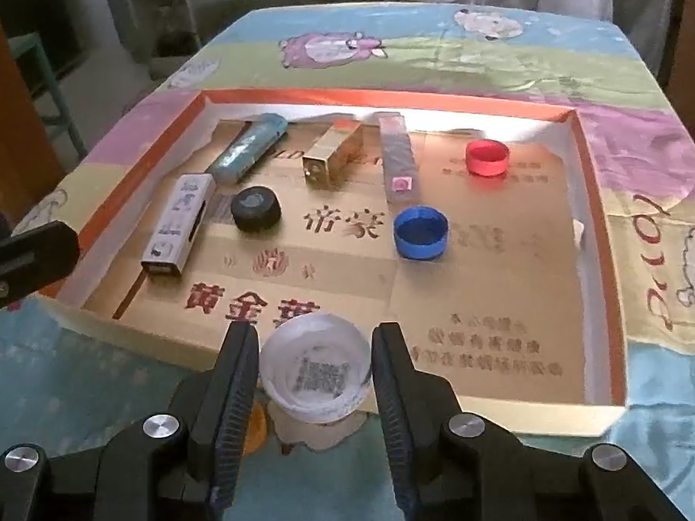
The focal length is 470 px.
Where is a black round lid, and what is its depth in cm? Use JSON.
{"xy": [256, 209], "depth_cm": 28.3}
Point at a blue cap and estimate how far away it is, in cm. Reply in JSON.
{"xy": [422, 229], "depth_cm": 26.2}
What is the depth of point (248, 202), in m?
0.289
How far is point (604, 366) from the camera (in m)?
0.178
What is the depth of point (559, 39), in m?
0.478
